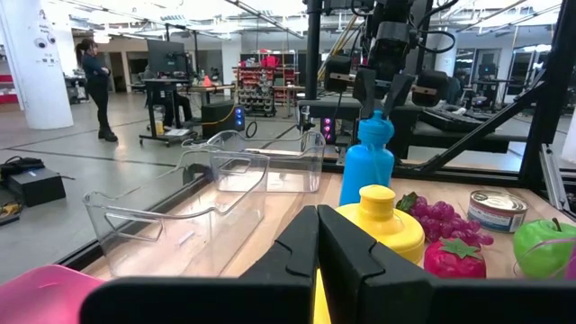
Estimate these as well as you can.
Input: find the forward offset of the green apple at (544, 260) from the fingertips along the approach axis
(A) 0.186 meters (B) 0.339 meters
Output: (A)
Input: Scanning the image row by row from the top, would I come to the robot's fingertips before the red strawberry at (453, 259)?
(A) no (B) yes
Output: (B)
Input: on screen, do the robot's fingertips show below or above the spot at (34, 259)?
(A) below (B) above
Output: (B)
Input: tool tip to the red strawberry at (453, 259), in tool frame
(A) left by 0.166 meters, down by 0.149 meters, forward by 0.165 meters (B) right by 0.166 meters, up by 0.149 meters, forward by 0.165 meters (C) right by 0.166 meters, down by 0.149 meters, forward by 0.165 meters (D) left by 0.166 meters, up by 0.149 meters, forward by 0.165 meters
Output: (C)
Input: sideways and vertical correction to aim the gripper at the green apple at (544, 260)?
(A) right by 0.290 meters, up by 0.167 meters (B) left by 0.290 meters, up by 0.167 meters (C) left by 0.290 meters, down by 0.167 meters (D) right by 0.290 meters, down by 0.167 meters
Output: (D)
